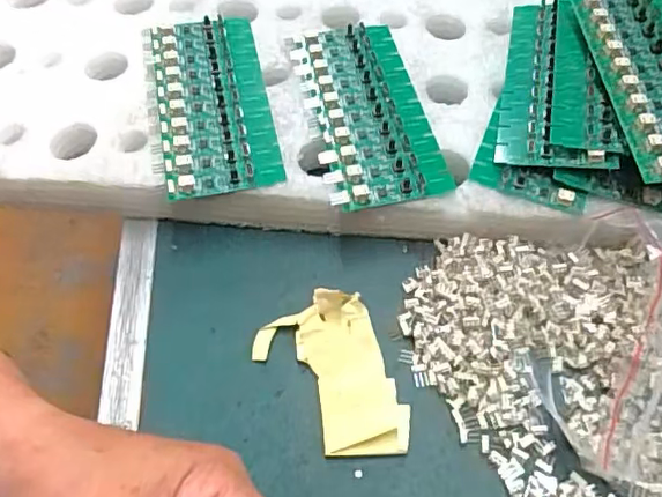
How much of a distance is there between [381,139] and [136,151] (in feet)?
0.442

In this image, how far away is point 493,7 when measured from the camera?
0.426 metres

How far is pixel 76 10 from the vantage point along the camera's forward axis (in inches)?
16.86

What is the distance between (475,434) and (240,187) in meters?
0.169

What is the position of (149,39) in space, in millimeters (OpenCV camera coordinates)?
(-113, -130, 400)

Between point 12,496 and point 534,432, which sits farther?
point 534,432

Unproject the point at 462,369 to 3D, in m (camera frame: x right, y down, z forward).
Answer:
(0.065, 0.058, 0.322)

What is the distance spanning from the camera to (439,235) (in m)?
0.358

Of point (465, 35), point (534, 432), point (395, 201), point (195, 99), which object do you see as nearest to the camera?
point (534, 432)

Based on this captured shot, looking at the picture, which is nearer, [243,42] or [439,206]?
[439,206]

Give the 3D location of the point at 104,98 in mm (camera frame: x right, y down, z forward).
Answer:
(-133, -89, 384)

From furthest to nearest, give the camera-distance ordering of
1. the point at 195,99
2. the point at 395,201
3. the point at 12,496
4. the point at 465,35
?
the point at 465,35, the point at 195,99, the point at 395,201, the point at 12,496

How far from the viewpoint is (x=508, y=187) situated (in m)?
0.345

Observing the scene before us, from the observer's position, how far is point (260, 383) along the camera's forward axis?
0.327 m

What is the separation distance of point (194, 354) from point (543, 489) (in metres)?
0.175

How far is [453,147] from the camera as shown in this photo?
366mm

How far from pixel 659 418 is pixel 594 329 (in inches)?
1.90

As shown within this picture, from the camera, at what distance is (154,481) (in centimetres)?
23.3

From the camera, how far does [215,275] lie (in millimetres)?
359

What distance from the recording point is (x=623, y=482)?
292 mm

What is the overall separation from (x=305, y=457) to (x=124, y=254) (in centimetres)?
14.9

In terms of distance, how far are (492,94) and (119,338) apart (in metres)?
0.252

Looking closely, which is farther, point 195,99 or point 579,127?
point 195,99
